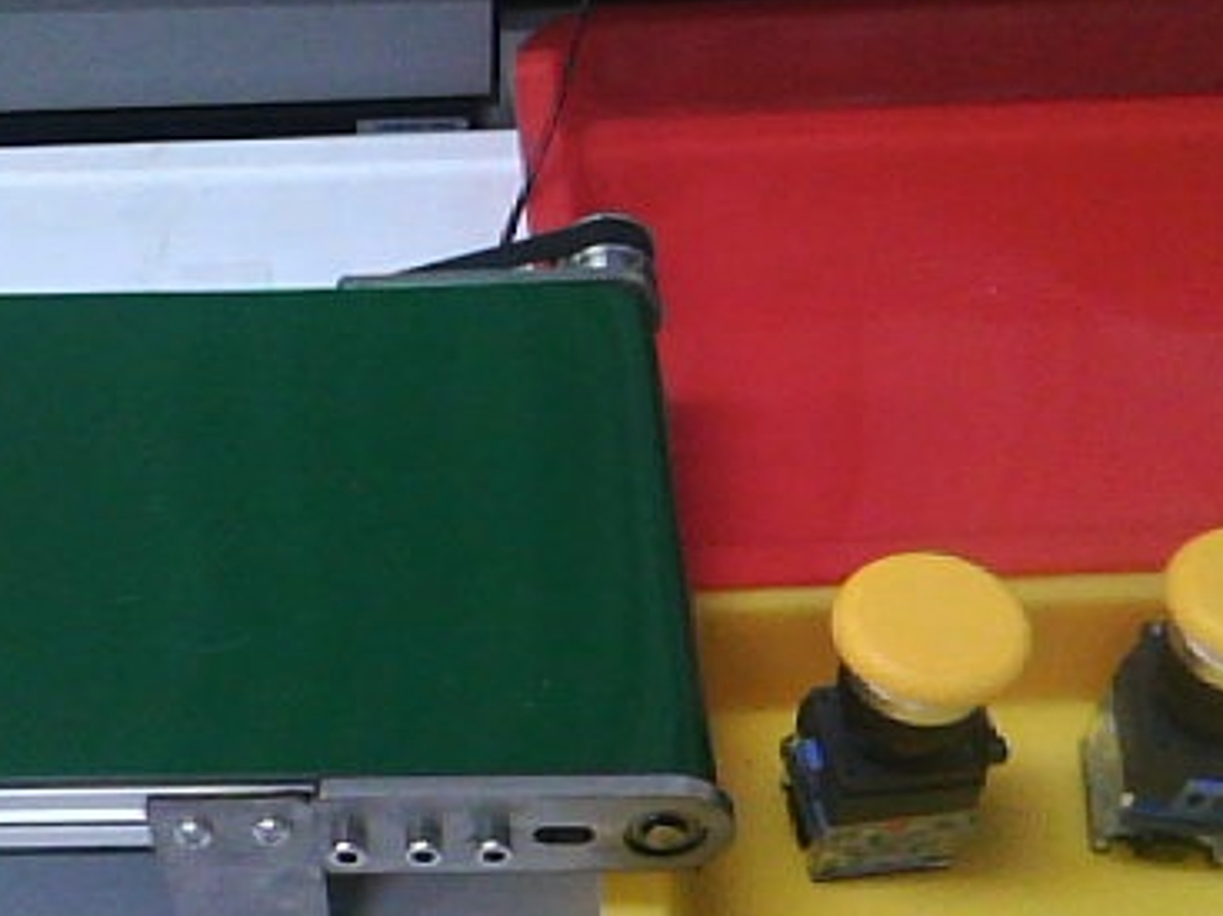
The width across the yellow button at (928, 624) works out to 36 mm.
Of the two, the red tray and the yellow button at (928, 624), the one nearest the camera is the yellow button.
